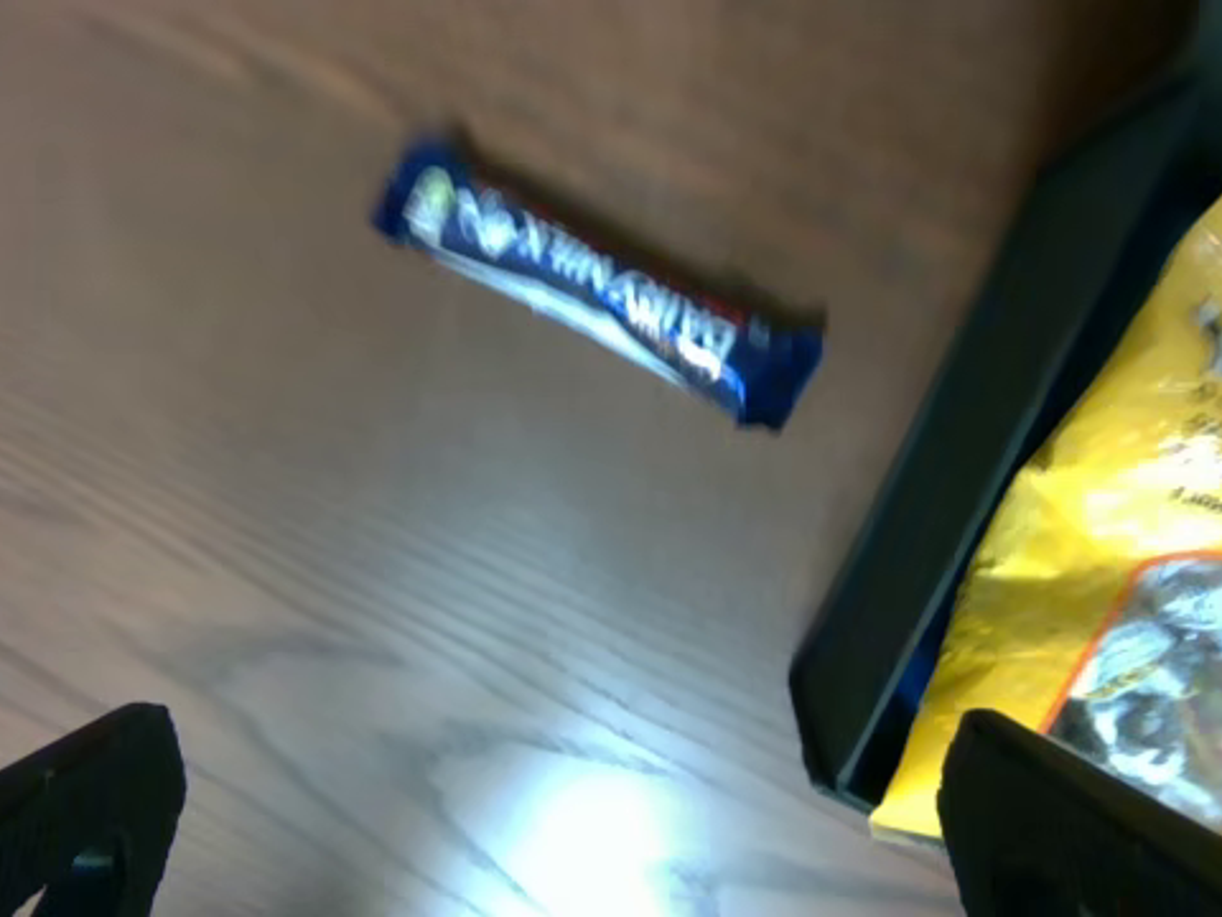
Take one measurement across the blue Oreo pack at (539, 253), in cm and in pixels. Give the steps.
True size ≈ 14.4 cm
Opposite edges: (394, 178), (801, 388)
Apparent size = √((801 - 394)² + (388 - 178)²) = 458 px
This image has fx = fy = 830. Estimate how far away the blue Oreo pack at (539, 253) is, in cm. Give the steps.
Distance from the camera = focal length · true size / apparent size = 830 · 14.4 / 458 = 26.1 cm
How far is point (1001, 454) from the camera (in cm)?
18.8
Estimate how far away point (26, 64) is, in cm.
31.0
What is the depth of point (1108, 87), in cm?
24.3
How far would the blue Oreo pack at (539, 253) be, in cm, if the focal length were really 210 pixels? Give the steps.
Distance from the camera = focal length · true size / apparent size = 210 · 14.4 / 458 = 6.6 cm
